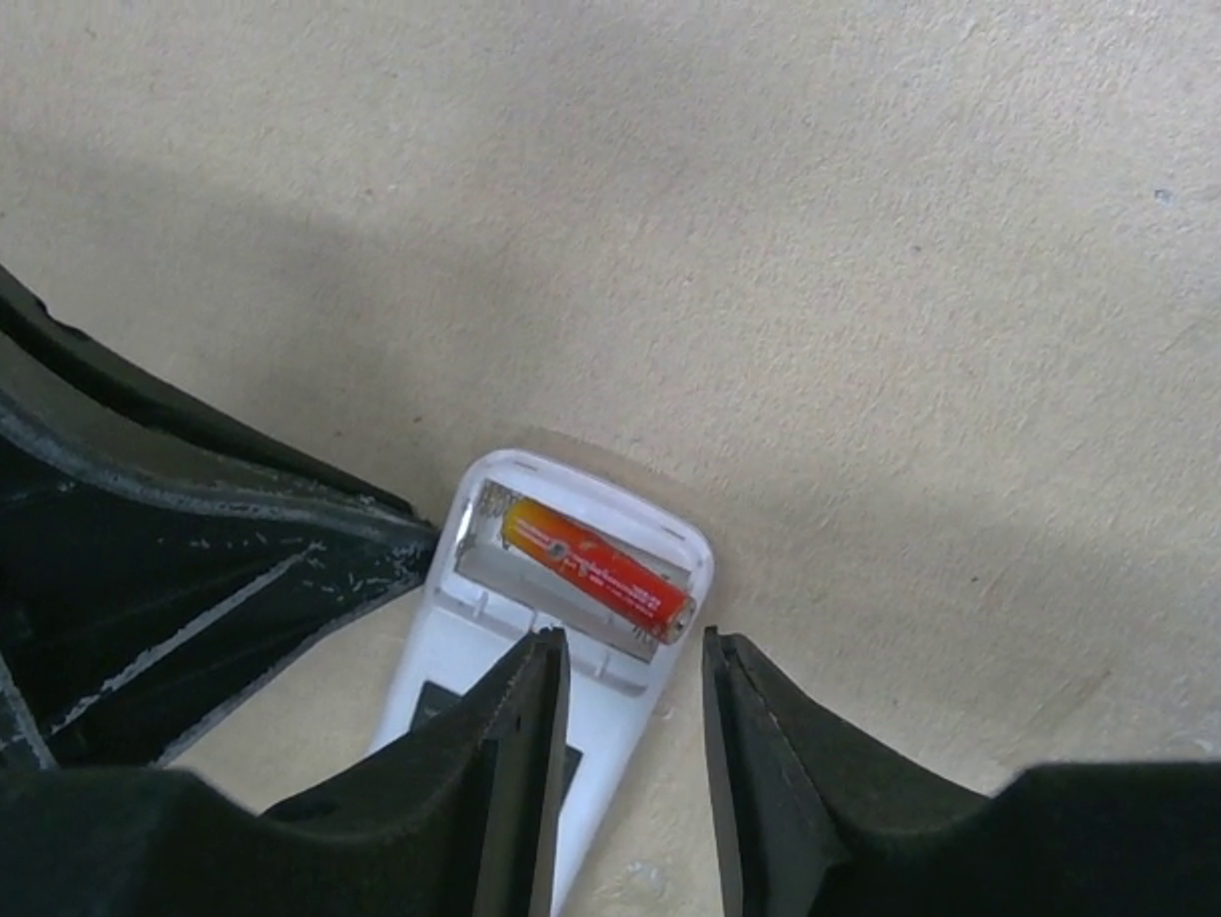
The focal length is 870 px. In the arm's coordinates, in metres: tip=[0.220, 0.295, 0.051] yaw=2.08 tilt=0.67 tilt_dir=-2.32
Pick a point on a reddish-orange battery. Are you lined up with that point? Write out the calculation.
Reddish-orange battery: at (563, 545)
Going straight down, the gripper lands at: (661, 609)
Error right in the image ≈ -0.020 m
Error up in the image ≈ 0.011 m
Image right, in the arm's axes = (cos(yaw), sin(yaw)) = (cos(2.08), sin(2.08)) = (-0.487, 0.873)
Image up, in the arm's axes = (-sin(yaw), cos(yaw)) = (-0.873, -0.487)
Move = error right × image right + error up × image up = -0.020 × (-0.487, 0.873) + 0.011 × (-0.873, -0.487) = (0.000, -0.023) m
New position = tip + move = (0.220, 0.295) + (0.000, -0.023) = (0.220, 0.272) m
Distance to move = √(0.000² + (-0.023)²) = 0.023 m
Lined up (within 0.02 m)? 0.023 ≥ 0.02, so no
